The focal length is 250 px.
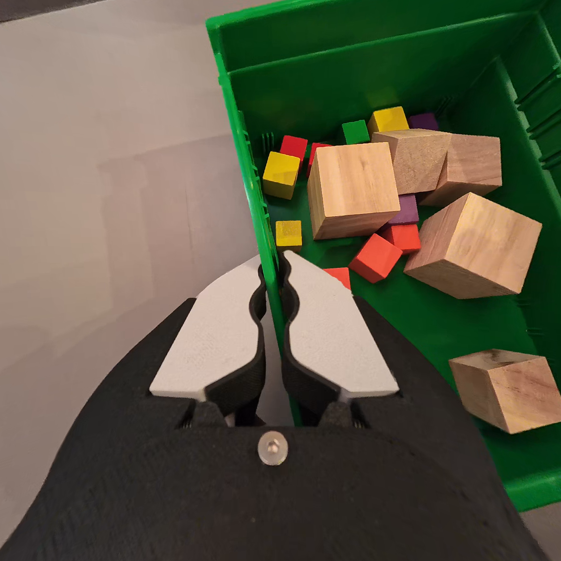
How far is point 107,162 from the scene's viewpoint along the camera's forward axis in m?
0.22

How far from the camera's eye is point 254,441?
2.00 inches

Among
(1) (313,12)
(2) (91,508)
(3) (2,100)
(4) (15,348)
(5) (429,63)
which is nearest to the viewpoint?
(2) (91,508)

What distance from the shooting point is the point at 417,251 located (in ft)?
0.65

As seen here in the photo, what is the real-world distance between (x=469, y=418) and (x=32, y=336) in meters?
0.28

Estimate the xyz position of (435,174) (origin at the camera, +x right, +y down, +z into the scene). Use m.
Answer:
(0.115, -0.078, 0.186)

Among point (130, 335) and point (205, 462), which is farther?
point (130, 335)

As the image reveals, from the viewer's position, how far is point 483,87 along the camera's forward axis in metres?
0.19

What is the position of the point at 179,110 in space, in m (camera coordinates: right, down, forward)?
(-0.096, -0.161, 0.230)

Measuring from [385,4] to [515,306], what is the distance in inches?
8.96

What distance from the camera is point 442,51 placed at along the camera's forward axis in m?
0.17

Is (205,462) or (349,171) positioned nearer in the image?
(205,462)

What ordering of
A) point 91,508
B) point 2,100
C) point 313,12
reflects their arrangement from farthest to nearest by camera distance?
point 2,100 → point 313,12 → point 91,508

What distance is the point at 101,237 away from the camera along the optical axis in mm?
212

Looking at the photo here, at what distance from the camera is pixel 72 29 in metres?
0.24

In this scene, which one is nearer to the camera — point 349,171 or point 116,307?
point 349,171

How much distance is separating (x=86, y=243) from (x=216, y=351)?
0.21 m

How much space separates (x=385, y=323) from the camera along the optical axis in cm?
8.4

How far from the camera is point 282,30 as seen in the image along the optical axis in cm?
13.3

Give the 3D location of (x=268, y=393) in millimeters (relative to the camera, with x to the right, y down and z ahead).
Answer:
(-10, 88, 197)

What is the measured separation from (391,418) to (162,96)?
0.30m

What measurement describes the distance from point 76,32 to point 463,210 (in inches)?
15.36

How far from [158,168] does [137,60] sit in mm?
118
